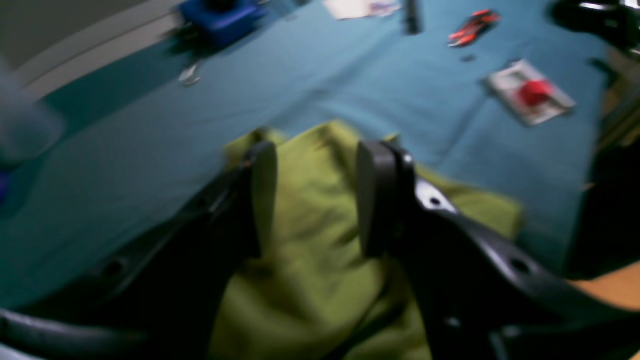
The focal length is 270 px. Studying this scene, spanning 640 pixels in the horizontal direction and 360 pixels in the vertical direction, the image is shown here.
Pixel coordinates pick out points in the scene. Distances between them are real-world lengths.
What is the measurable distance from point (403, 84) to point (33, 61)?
56.3 cm

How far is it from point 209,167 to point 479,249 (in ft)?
1.029

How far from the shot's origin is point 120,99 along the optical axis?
36.7 centimetres

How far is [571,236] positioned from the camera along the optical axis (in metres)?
0.321

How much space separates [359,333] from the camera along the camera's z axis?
236 mm

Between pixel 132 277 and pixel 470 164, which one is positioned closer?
pixel 132 277

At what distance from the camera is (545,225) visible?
0.324 m

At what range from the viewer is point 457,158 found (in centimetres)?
36.4

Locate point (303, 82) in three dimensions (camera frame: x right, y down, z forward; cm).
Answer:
(-3.4, -15.3, 41.5)

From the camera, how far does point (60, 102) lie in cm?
35.6

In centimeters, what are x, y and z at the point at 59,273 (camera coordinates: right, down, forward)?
(-24.8, 8.4, 24.8)

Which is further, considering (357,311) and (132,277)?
(357,311)

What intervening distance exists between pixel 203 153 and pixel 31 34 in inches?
15.51

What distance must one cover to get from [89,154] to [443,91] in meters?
0.493

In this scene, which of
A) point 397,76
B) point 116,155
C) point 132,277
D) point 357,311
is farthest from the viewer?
point 397,76

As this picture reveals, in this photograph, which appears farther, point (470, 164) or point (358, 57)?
point (358, 57)

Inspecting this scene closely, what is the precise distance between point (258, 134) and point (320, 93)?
12.1 cm

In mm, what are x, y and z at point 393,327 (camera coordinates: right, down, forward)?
(60, 128, 239)

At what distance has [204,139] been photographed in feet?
1.124

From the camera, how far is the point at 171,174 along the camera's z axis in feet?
1.024

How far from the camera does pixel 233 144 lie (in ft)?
1.108

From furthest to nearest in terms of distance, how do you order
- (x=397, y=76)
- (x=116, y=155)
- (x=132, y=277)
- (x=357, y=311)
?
(x=397, y=76) > (x=116, y=155) > (x=357, y=311) > (x=132, y=277)

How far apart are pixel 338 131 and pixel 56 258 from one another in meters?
0.317
